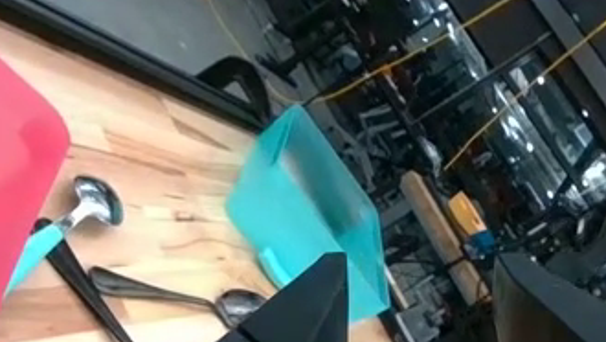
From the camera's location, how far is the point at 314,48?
4.631m

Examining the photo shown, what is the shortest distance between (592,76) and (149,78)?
14.857ft

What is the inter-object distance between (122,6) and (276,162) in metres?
2.674

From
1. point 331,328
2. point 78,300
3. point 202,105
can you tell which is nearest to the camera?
point 331,328

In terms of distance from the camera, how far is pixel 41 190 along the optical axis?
24.6 cm

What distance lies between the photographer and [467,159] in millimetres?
4480

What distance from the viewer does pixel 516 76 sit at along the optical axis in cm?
445.0

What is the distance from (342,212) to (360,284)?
0.247 metres

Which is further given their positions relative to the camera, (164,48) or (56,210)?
(164,48)

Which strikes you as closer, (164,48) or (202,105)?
(202,105)

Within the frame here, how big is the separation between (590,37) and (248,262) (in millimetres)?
4612

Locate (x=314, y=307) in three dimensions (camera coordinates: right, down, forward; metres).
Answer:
(0.002, 0.019, 0.081)

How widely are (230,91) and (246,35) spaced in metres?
3.975

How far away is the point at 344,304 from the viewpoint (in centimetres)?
8.9

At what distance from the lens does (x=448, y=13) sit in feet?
14.586

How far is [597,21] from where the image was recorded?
438.6 centimetres

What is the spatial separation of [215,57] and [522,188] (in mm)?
2435

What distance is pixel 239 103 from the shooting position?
0.721 meters

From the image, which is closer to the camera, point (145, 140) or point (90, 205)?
point (90, 205)

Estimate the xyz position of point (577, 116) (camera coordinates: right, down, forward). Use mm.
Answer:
(2111, -416, 4369)

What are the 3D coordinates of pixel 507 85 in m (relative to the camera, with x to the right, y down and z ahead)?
(1.585, -0.659, 4.455)

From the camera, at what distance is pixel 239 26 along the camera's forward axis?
15.072 ft

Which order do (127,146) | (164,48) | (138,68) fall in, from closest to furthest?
(127,146) < (138,68) < (164,48)
